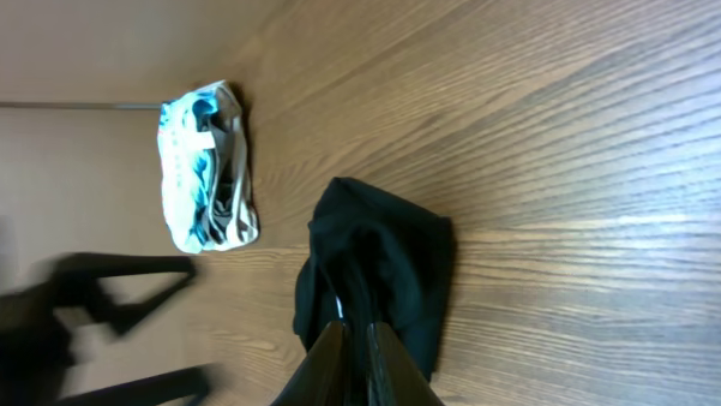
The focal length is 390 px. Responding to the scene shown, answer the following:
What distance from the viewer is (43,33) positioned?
21.96 inches

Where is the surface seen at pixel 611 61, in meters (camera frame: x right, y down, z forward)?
(0.184, -0.103, 0.283)

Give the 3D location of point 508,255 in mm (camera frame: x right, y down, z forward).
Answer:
(131, 46, 347)

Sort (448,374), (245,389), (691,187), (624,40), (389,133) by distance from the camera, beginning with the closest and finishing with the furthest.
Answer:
(691,187)
(624,40)
(448,374)
(389,133)
(245,389)

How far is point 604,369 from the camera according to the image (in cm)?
29.5

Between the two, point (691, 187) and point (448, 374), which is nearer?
point (691, 187)

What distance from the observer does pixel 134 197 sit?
37.71 inches

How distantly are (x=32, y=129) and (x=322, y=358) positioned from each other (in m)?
1.061

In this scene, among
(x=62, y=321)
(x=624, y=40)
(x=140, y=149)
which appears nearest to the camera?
(x=62, y=321)

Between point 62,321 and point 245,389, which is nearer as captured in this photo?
point 62,321

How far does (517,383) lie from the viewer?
0.346m

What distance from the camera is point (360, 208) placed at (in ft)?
1.448

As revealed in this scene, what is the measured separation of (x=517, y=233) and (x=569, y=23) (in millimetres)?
173

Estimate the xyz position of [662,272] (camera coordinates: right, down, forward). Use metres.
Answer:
(0.207, 0.047, 0.266)

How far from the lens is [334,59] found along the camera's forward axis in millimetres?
513

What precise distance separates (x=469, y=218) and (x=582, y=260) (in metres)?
0.103

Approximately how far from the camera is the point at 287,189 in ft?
1.991

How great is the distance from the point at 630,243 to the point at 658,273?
25 millimetres

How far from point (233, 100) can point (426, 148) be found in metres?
0.416

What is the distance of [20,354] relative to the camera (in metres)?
0.184

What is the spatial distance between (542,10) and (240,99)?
1.784ft

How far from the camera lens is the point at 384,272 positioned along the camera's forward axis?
0.393 meters

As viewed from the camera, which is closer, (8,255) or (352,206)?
(352,206)
